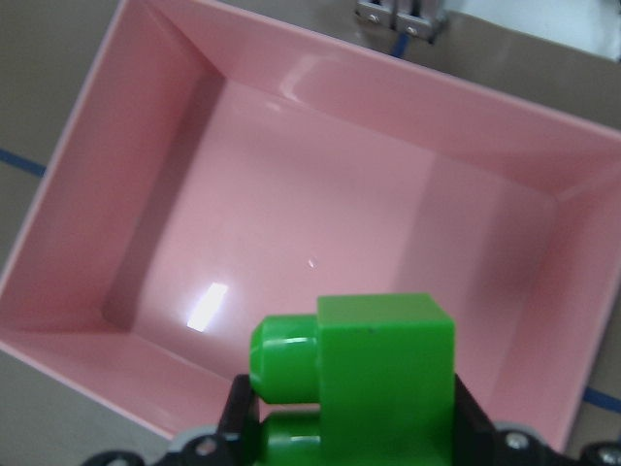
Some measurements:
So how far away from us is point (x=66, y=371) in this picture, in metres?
0.267m
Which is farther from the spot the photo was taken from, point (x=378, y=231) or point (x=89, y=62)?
Point (x=89, y=62)
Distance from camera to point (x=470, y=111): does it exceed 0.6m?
No
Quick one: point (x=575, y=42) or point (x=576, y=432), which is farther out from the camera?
Point (x=575, y=42)
